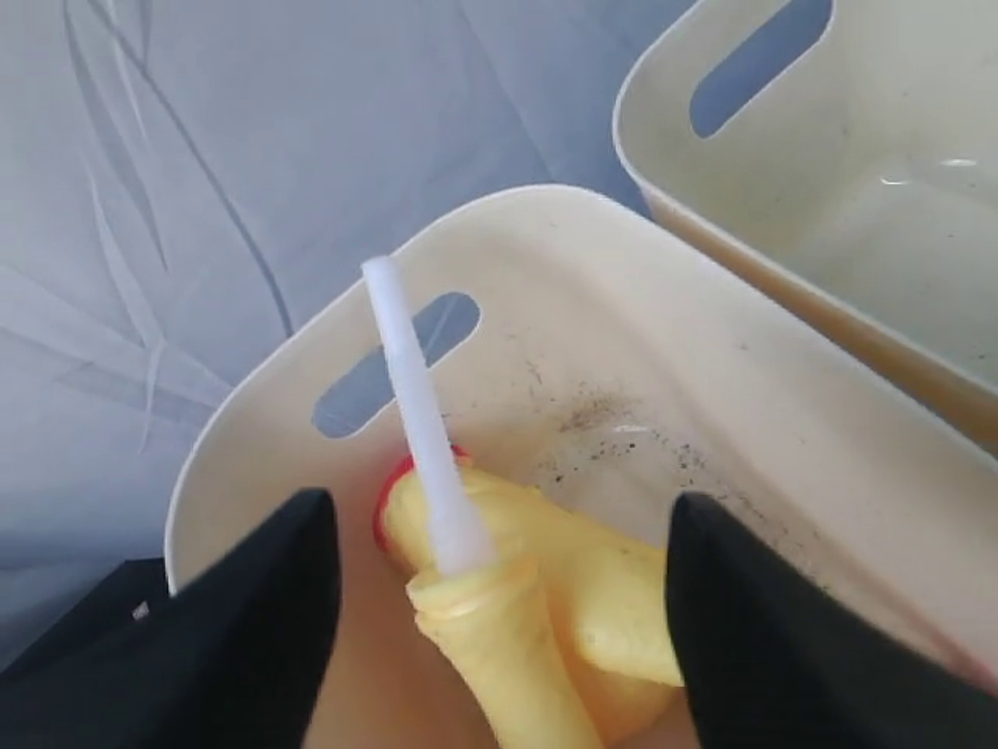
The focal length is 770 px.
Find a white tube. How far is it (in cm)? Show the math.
Position in the image: (459, 534)
Edge pixels: (382, 258), (469, 570)
Apparent size = √((469 − 382)² + (570 − 258)²) = 324 px
Physical size ≈ 10.0 cm
Distance from the camera = focal length × physical size / apparent size = 770 × 10.0 / 324 = 23.8 cm
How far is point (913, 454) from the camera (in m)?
0.173
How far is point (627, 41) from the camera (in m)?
0.477
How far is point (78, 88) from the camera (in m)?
0.344
